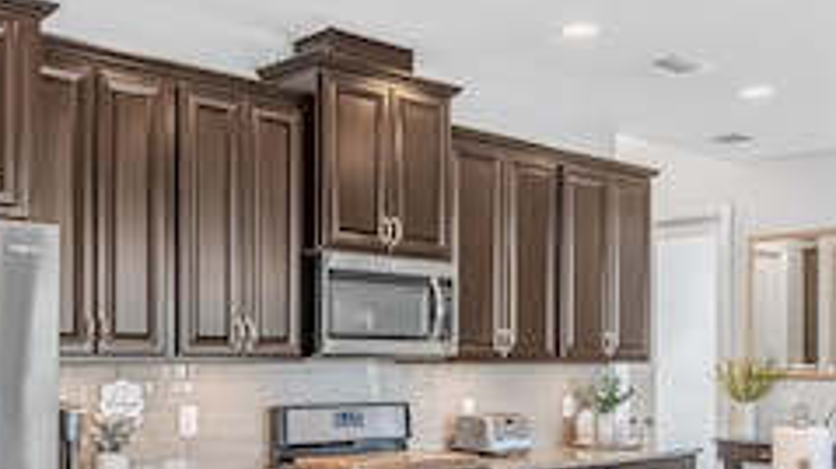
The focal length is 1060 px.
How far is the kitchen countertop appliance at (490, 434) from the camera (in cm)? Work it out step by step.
Edges: (451, 434), (530, 434)
Physical span ~ 38.0 cm
Span in the image = 530 - 451 = 79 px
Distance = focal length * physical span / span in the image = 1060 * 38.0 / 79 = 509.9 cm
